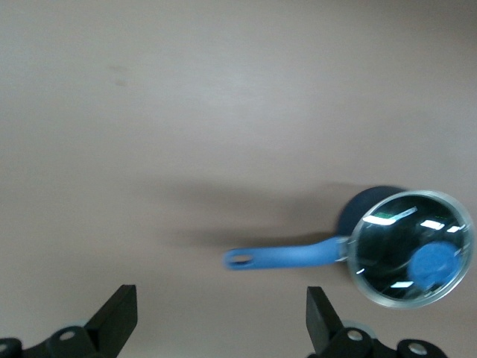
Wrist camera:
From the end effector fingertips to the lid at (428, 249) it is 34.9 cm.
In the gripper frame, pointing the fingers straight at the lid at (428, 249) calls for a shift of 26.5 cm right and 4.9 cm down.
